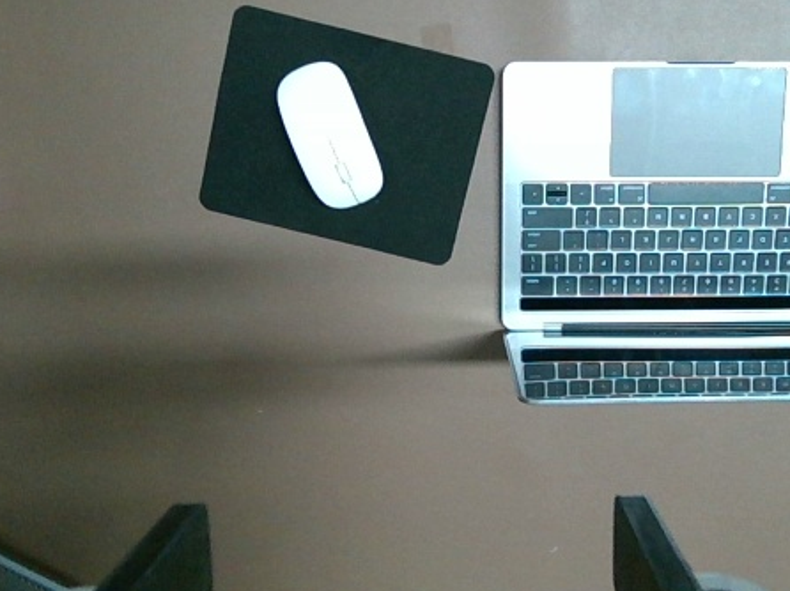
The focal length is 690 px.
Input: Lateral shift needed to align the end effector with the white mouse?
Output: left: 0.093 m
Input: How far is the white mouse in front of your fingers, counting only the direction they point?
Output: 0.361 m
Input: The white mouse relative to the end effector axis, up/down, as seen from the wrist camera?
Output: up: 0.135 m
